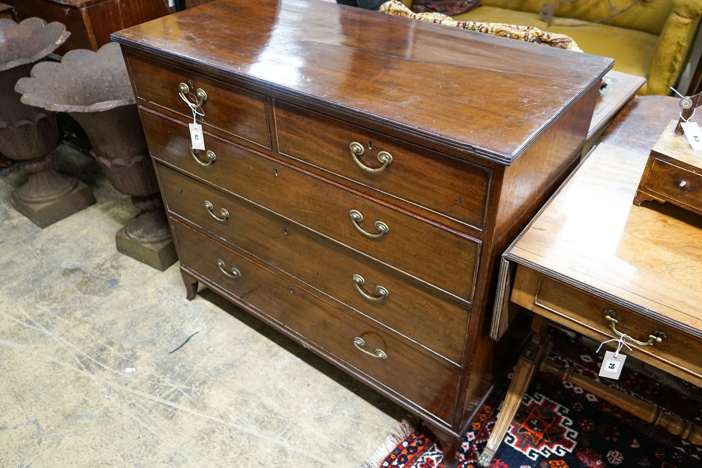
breadth of the urn pedestal base seen at [50, 194] (meters):
0.25
3D distance between the long drawer seen at [326, 207] and the oval brass handle seen at [629, 339] (meters):
0.62
straight-line distance the urn pedestal base seen at [50, 194] to the cast iron garden urn seen at [108, 140] (meters):
0.52
longest side of the oval brass handle seen at [629, 339] (meters):
0.11
camera depth of the cast iron garden urn seen at [108, 140] (meters):
1.91
depth of the urn pedestal base seen at [50, 194] (meters):
2.32
